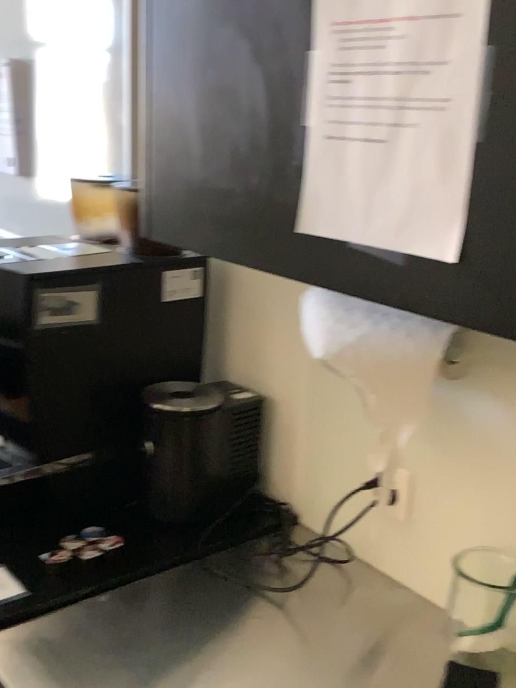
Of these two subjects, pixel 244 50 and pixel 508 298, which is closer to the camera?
pixel 508 298

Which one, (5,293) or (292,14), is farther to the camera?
(5,293)

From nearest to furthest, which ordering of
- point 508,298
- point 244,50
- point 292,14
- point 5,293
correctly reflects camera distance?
point 508,298 < point 292,14 < point 244,50 < point 5,293

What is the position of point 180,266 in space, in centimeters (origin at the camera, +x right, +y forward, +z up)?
(-14, 152, 14)

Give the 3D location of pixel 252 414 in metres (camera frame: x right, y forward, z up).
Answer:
(-0.01, 1.51, -0.12)

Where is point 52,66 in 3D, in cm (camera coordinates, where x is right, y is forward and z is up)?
(-50, 208, 68)

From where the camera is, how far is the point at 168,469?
147 cm

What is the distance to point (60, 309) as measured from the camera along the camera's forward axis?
1363mm

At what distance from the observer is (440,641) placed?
1257 millimetres

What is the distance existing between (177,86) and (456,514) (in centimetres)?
73

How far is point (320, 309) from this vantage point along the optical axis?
3.98 ft

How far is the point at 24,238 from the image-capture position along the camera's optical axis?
236 cm

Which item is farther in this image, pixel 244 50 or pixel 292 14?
pixel 244 50

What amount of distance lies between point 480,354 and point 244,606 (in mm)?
511

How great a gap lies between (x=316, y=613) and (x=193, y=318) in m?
0.56

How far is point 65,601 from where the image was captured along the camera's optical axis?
125 centimetres

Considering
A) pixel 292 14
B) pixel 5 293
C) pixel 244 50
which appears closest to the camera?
pixel 292 14

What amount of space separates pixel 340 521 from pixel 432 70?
0.91 meters

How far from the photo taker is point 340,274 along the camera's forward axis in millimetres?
870

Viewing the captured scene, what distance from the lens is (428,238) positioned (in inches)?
30.4

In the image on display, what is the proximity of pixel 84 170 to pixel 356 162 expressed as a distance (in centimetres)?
128

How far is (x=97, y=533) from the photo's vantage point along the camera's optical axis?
142 cm

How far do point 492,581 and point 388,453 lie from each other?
0.25m
